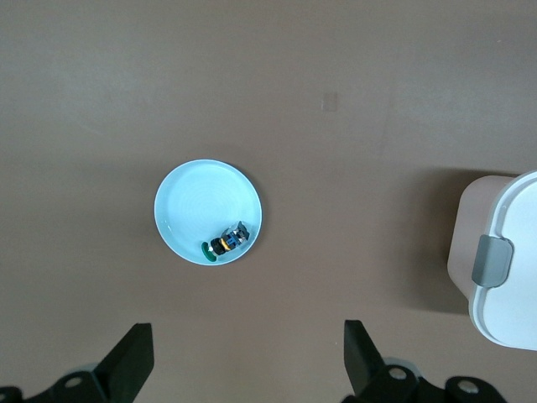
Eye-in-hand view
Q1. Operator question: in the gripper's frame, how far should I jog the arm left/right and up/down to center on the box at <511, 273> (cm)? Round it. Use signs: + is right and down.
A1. +30, +4

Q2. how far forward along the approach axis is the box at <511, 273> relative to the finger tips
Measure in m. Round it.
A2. 0.23

